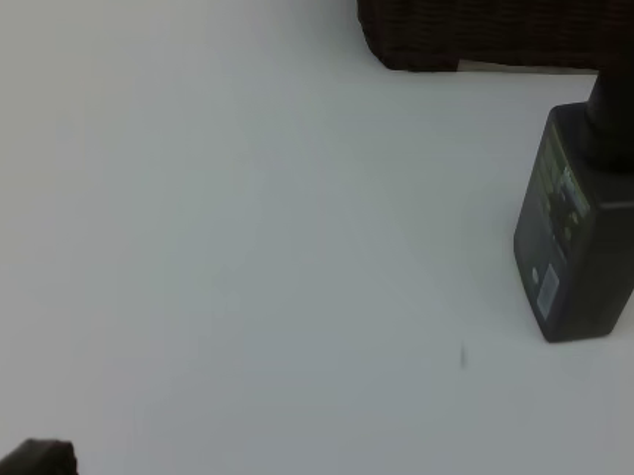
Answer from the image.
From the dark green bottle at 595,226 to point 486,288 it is 103 millimetres.
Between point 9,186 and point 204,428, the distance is 190 millimetres.
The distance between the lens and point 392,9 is 504 millimetres.
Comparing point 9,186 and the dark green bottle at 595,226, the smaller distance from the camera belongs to the dark green bottle at 595,226.
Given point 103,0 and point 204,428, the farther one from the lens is point 103,0.
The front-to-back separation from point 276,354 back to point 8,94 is 118 millimetres.
